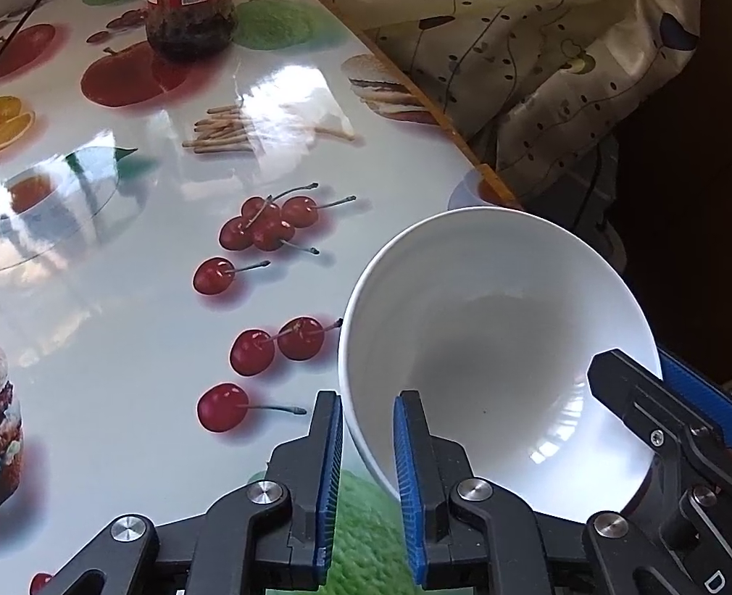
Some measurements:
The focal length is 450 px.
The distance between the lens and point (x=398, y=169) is twenty-three centimetres.
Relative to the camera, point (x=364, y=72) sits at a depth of twenty-six centimetres.
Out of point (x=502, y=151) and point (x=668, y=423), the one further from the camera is point (x=502, y=151).
